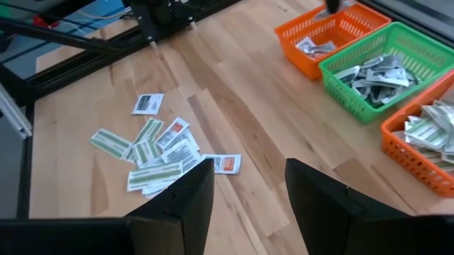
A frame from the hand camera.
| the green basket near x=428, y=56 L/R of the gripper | right |
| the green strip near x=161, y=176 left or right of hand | left |
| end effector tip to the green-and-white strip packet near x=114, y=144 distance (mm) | 376 |
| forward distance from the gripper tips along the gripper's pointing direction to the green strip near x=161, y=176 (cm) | 21.0 |
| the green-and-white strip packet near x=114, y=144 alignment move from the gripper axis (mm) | left 222; down 118 |
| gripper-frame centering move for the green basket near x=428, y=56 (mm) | right 280; up 37 |
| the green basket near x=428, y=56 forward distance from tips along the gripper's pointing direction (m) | 0.255 |
